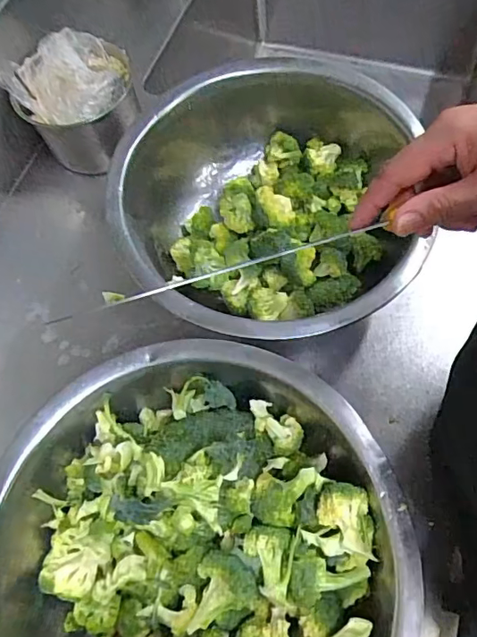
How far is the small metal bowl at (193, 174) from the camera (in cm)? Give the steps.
Endpoints: (113, 234), (436, 234)
Real size ≈ 37.1 cm
Size in pixels = 436 − 113 = 323 px
Focal length ≈ 510 px
Depth = focal length × real size / size in pixels = 510 × 37.1 / 323 = 58.6 cm
